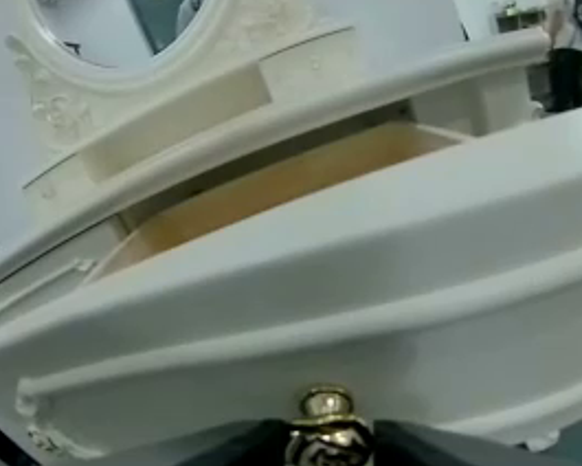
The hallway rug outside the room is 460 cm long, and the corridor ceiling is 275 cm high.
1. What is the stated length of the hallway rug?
460 cm
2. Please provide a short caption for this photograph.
Open drawer of a white vanity
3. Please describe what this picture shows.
The picture shows a close, tilted view of an ornate white dressing table with an open drawer, and a mirror behind it.
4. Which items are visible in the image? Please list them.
Dressing table, drawer, knob, mirror, gripper fingers
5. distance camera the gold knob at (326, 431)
The depth is 3.6 inches.
